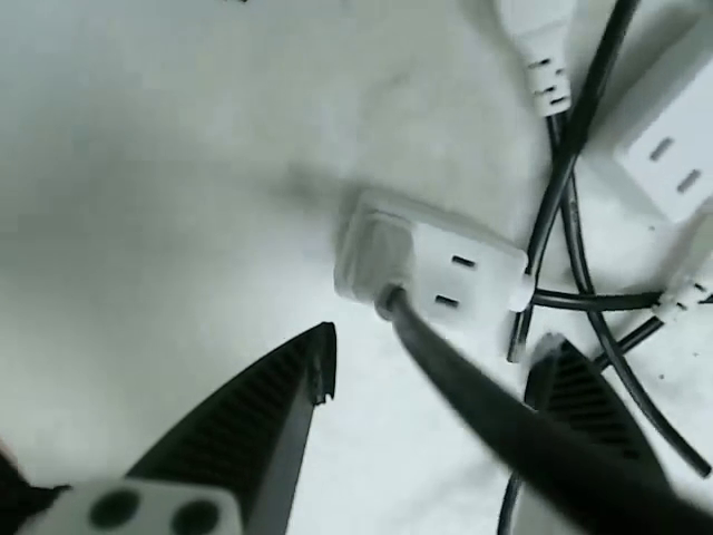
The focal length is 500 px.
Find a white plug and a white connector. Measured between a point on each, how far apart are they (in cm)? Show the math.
White plug: at (461, 273), depth ~ 14.5 cm
White connector: at (536, 25), depth ~ 13.1 cm
Offset in the image plane ~ 6.7 cm
Depth offset = 14.5 - 13.1 = 1.4 cm
Distance = sqrt(offset in the image plane**2 + depth offset**2) = sqrt(6.7**2 + 1.4**2) = 6.8 cm
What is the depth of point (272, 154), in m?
0.143
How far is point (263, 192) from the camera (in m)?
0.147
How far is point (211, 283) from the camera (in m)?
0.155
